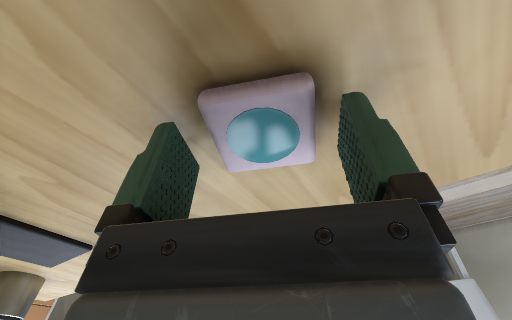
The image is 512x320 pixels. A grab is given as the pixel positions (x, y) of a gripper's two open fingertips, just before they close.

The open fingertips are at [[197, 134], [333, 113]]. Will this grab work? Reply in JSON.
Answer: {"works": true}

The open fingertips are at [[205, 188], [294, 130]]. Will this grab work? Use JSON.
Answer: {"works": false, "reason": "finger_hits_object"}

